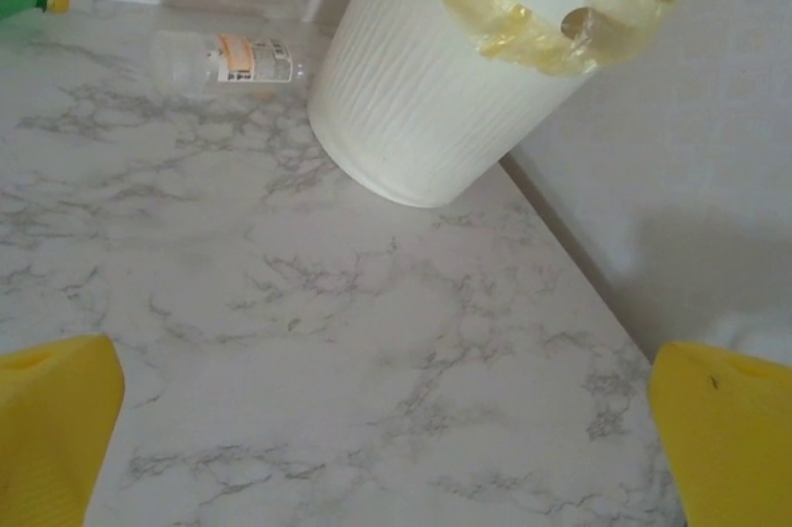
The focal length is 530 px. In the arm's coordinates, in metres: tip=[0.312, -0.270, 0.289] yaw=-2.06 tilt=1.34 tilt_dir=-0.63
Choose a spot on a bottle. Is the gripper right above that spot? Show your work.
Bottle: pixel (191, 64)
Where the gripper would land: below the image
Error right in the image ~ -0.076 m
Error up in the image ~ 0.377 m
Image right, in the arm's axes = (cos(yaw), sin(yaw)) = (cos(-2.06), sin(-2.06)) = (-0.470, -0.883)
Image up, in the arm's axes = (-sin(yaw), cos(yaw)) = (0.883, -0.470)
Move = error right * image right + error up * image up = -0.076 * (-0.470, -0.883) + 0.377 * (0.883, -0.470) = (0.369, -0.110) m
Target = tip + move = (0.312, -0.270) + (0.369, -0.110) = (0.681, -0.380) m
Distance to move = sqrt(0.369**2 + (-0.110)**2) = 0.385 m
Lined up (within 0.02 m)? 0.385 >= 0.02, so no
